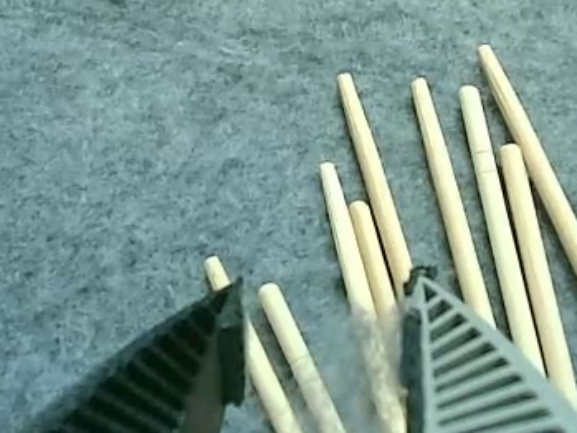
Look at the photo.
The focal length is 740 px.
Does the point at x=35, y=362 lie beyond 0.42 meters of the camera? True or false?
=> false
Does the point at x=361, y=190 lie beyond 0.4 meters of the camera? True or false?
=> false
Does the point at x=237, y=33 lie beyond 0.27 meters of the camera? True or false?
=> false
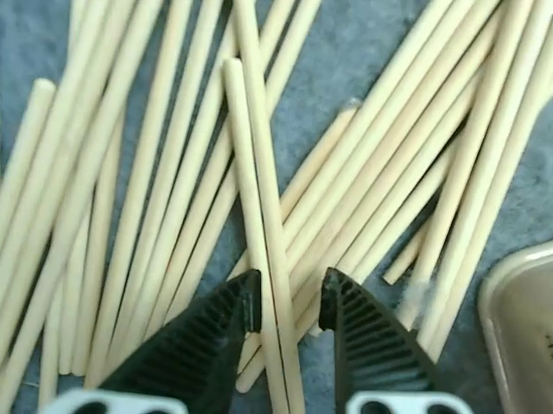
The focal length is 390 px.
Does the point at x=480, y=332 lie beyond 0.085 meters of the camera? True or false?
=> true
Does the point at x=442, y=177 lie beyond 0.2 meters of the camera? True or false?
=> false
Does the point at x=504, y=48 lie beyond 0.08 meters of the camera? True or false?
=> true
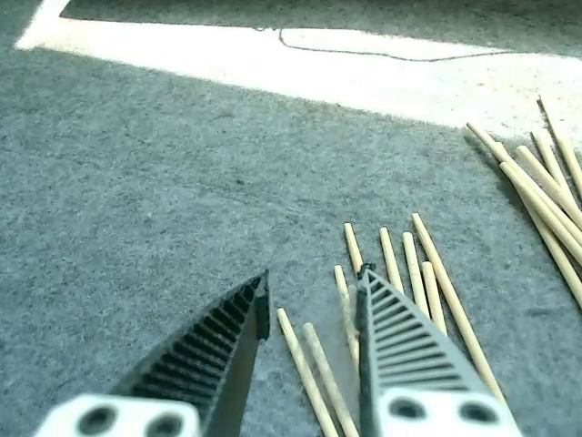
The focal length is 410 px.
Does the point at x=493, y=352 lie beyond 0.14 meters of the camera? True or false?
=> true
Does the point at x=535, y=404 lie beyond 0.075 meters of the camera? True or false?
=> true
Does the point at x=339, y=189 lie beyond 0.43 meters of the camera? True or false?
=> false
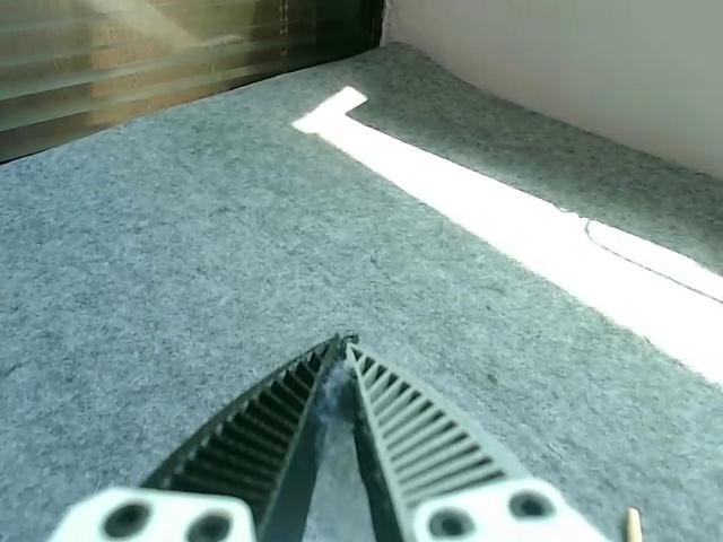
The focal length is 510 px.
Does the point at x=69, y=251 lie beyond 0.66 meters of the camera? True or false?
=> false
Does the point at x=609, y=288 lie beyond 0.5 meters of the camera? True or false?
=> false
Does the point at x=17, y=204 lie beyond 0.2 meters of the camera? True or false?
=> true
